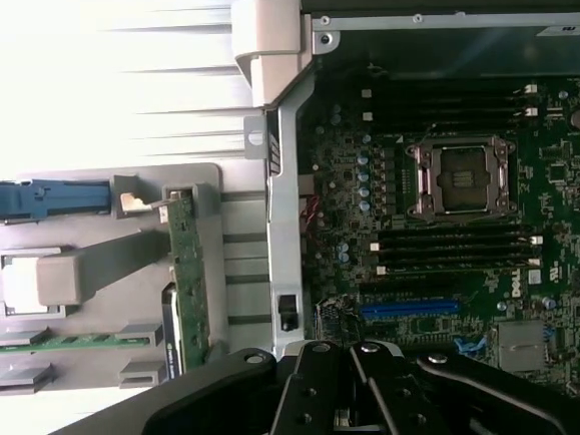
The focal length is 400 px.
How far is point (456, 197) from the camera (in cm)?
36.0
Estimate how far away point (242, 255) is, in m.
0.38
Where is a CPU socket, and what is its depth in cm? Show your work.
Position in the image: (462, 171)
Edge pixels: (418, 181), (507, 178)
Size in the image = √((507 − 418)² + (181 − 178)²) = 89 px
Physical size ≈ 8.3 cm
Depth = focal length × physical size ÷ size in the image = 400 × 8.3 ÷ 89 = 37.3 cm
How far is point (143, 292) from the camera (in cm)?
37.1
